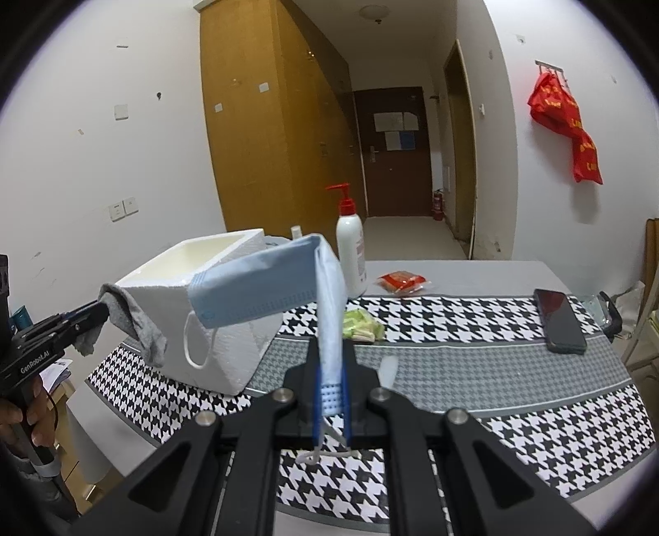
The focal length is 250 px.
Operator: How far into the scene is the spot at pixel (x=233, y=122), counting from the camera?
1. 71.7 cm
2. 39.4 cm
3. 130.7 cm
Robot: 3
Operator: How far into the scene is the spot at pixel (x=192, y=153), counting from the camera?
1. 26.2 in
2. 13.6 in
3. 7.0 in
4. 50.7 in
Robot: 4
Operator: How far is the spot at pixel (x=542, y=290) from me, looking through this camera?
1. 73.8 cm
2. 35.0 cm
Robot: 2
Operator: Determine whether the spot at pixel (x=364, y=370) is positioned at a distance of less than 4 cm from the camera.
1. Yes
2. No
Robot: 2
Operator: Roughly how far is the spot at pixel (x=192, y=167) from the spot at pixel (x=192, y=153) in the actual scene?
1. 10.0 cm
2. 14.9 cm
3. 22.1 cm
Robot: 1
